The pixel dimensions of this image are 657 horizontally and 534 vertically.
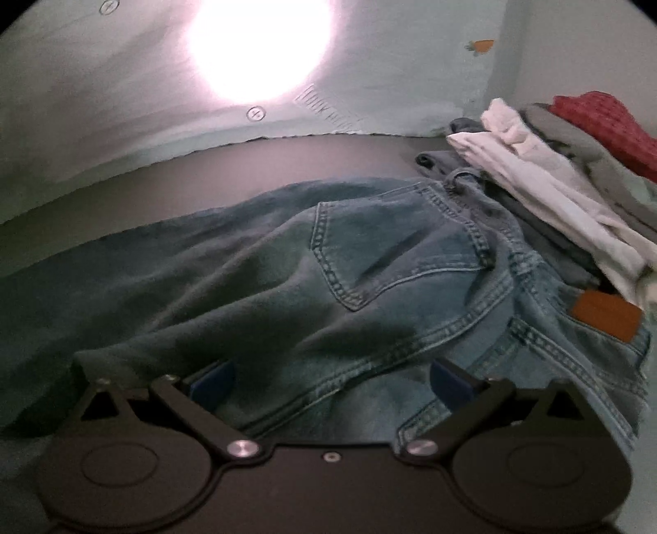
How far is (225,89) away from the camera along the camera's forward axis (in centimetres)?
36.3

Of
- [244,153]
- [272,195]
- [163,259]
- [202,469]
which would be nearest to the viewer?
[202,469]

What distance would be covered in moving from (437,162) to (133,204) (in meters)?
0.400

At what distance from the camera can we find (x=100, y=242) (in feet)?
0.767

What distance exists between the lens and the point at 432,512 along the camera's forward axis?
0.121ft

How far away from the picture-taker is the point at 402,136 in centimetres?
48.8

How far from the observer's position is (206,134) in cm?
40.5

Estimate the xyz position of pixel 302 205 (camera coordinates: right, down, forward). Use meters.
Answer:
(-0.029, -0.073, 0.271)

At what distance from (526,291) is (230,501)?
0.237 meters

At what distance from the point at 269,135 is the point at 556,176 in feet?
1.355

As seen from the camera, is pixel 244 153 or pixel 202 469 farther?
pixel 244 153

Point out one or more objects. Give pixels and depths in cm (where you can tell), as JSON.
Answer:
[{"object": "dark tabletop", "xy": [288, 164], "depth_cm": 38.0}, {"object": "jeans", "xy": [329, 288]}, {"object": "back pocket", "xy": [390, 251]}]

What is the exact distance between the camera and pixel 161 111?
0.340 meters

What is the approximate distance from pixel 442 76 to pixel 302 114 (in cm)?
27.0

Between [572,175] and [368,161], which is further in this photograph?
[368,161]

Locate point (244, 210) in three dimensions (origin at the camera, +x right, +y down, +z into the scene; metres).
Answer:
(-0.086, -0.070, 0.274)

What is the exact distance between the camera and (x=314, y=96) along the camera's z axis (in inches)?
16.89

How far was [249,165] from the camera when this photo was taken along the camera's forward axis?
1.229 feet
